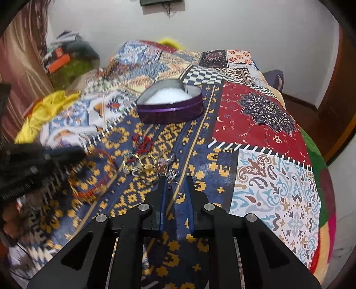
1. Which is more close to camera, the spot at x=62, y=158 or the spot at x=68, y=131?
The spot at x=62, y=158
2. i need the depth for the patterned patchwork cloth near x=256, y=115
[centimeters]
Around 18.1 centimetres
3. Is the spot at x=150, y=147 more in the foreground than the spot at x=279, y=68? Reply YES or NO.
YES
4. How far off is the spot at x=119, y=42 from the patterned patchwork cloth near x=256, y=115 in centimeters?
Around 164.7 centimetres
5. I'd like the distance from the camera to the spot at x=119, y=42. [centimeters]
Around 112.8 centimetres
6. Depth to the spot at x=204, y=205, please. [centimeters]
Around 7.8 centimetres
